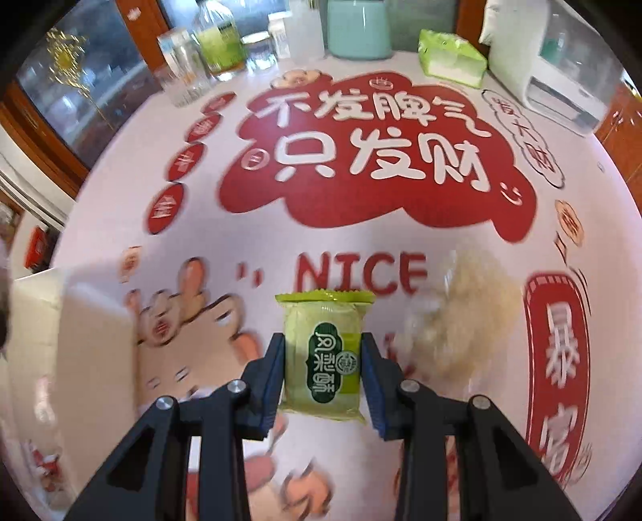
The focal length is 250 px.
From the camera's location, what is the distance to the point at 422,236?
0.17m

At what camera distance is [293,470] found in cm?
12.1

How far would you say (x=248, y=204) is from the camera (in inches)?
7.60

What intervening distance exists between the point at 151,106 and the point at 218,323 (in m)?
0.54

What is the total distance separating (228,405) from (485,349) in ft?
0.52

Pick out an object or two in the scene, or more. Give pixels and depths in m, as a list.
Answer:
- green packet [323,352]: 0.104 m

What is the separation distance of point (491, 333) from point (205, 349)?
0.20m

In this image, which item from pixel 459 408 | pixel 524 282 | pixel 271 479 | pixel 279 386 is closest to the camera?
pixel 459 408

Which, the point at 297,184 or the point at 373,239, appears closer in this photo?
the point at 373,239

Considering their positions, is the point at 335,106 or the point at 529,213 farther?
the point at 335,106

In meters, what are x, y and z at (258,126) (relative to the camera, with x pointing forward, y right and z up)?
(0.235, -0.072, 0.171)

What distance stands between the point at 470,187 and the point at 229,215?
212 mm

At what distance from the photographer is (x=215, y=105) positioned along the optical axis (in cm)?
27.5

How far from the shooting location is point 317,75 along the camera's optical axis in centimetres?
27.5

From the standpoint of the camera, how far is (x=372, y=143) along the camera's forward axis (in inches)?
8.10

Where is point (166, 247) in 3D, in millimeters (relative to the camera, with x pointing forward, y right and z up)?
(189, -141, 26)

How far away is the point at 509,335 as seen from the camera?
0.442 ft

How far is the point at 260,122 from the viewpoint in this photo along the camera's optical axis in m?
0.24
